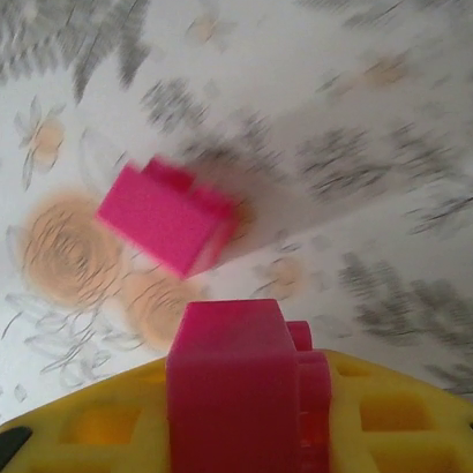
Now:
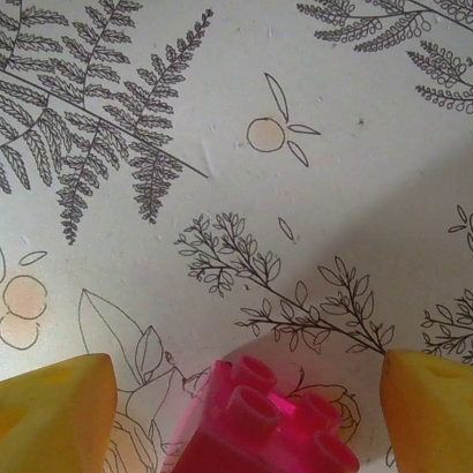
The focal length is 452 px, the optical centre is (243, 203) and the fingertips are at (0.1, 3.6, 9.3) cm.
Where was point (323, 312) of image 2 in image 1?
[234, 143]
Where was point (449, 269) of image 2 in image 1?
[321, 114]
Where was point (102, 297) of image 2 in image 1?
[96, 134]
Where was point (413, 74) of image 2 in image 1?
out of view
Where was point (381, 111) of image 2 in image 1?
[274, 12]
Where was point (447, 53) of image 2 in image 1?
out of view
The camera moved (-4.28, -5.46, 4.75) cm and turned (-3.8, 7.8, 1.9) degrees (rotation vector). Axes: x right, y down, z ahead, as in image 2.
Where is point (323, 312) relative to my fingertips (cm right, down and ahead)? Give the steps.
Match in image 1: (234, 143)
Lens distortion: small
Corrected for the turn = (234, 143) rotated by (3.8, -7.8, -1.9) degrees = (169, 113)
Parallax in y = 113 - 312 = -199 px
Pixels from centre = 113 - 203 = -90 px
Depth = (focal length * move down - pixels from centre * move ahead) / parallax = (452 * (-5.46) - (-90) * 4.75) / (-199) = (-2467.92 - (-427.5)) / (-199) = -2040.42 / (-199) = 10.3 cm
Right of the camera = (x - centre x) * depth / focal length = (323 - 243) * 10.3 / 452 = 1.8 cm
Down from the camera = (y - centre y) * depth / focal length = (312 - 203) * 10.3 / 452 = 2.5 cm
Offset = (right, down, depth) - fingertips = (1.8, 2.5, 10.3) - (0.1, 3.6, 9.3) = (1.7, -1.1, 1.0) cm
Between the fingers? maybe
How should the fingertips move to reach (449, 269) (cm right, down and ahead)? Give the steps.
Match in image 1: (321, 114)
Lens distortion: small
Corrected for the turn = (321, 114) rotated by (3.8, -7.8, -1.9) degrees = (256, 82)
Parallax in x = 256 - 449 = -193 px
Pixels from centre = 256 - 243 = 13 px
Depth = (focal length * move right - pixels from centre * move ahead) / parallax = (452 * (-4.28) - 13 * 4.75) / (-193) = (-1934.56 - 61.75) / (-193) = -1996.31 / (-193) = 10.3 cm
Right of the camera = (x - centre x) * depth / focal length = (449 - 243) * 10.3 / 452 = 4.7 cm
Down from the camera = (y - centre y) * depth / focal length = (269 - 203) * 10.3 / 452 = 1.5 cm
Offset = (right, down, depth) - fingertips = (4.7, 1.5, 10.3) - (0.1, 3.6, 9.3) = (4.6, -2.1, 1.0) cm
Between the fingers? no
